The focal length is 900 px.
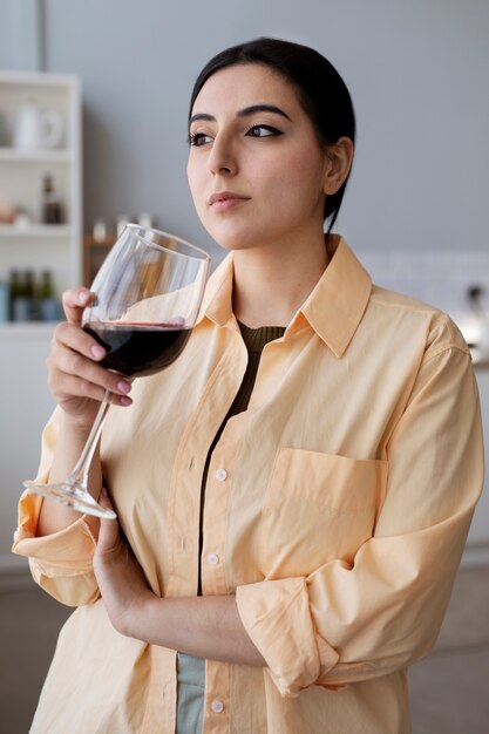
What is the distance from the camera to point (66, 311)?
1019 millimetres

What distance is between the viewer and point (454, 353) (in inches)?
46.8

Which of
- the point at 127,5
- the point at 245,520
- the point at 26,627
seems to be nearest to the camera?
the point at 245,520

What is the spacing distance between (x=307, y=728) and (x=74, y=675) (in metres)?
0.35

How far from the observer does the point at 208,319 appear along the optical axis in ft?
4.31

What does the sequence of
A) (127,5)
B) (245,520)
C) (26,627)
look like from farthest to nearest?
(127,5) → (26,627) → (245,520)

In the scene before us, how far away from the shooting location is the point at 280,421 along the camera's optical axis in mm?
1184

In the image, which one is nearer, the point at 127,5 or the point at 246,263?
the point at 246,263

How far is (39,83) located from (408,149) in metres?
2.01

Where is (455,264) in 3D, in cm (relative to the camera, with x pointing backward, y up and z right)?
(-506, 58, 119)

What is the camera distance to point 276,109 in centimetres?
120

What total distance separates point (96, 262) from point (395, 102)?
186cm

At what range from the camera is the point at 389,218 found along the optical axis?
4953 millimetres

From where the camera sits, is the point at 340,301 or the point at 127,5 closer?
the point at 340,301

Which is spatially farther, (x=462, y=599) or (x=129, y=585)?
(x=462, y=599)

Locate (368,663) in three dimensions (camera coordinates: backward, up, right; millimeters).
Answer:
(-1118, -369, 155)

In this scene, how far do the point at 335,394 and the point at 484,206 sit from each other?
422cm

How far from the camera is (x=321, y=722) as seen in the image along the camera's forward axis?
3.88ft

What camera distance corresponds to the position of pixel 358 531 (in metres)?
1.17

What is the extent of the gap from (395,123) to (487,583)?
2535mm

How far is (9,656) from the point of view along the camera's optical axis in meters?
2.83

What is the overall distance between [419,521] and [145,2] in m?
4.00

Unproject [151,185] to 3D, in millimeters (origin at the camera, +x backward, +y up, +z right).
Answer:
(-4605, 930, -475)
